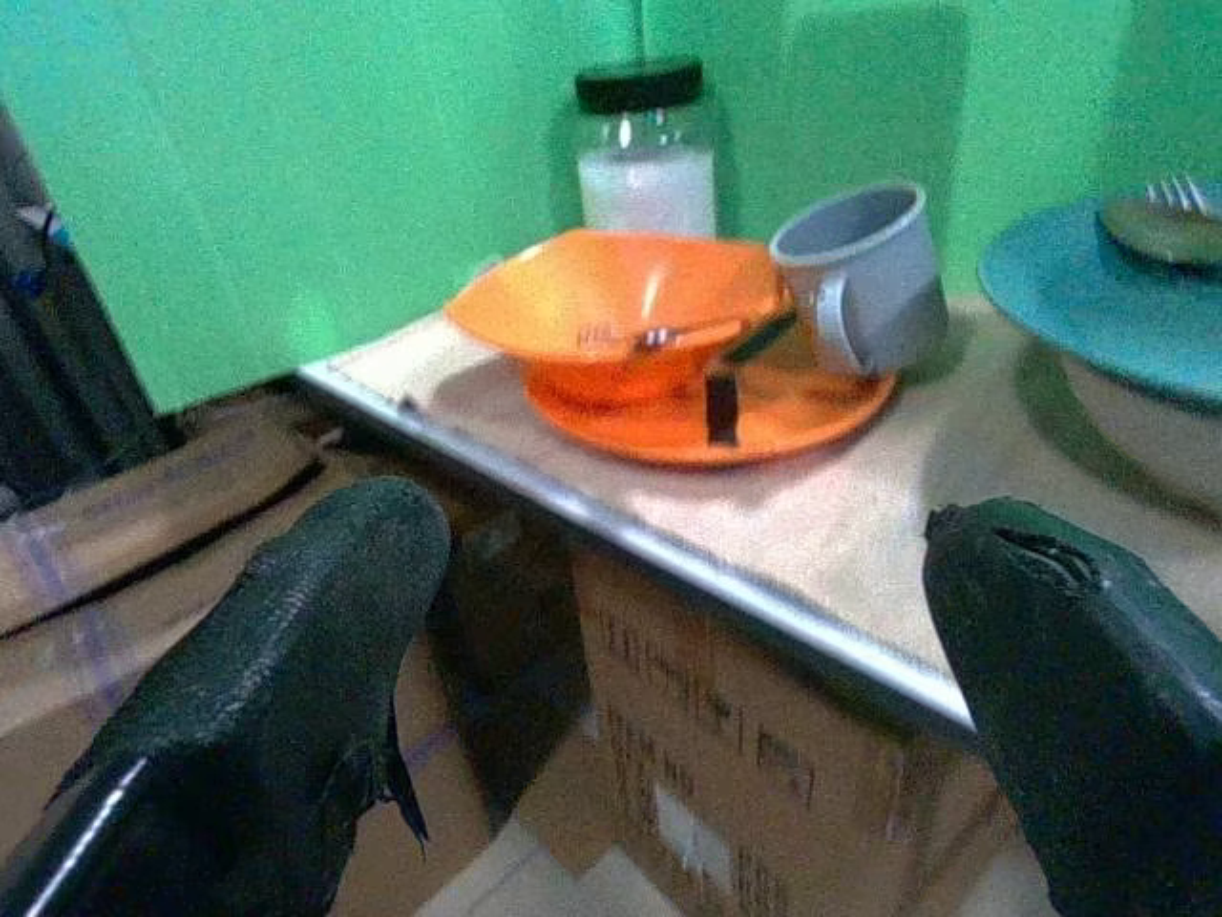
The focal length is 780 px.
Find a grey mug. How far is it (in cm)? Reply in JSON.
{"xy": [863, 272], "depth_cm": 36.0}
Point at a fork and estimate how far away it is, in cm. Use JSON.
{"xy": [1182, 190], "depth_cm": 35.3}
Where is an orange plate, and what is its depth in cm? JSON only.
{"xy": [802, 411], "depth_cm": 38.8}
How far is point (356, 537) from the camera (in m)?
0.078
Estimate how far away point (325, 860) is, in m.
0.068
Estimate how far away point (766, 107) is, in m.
0.525
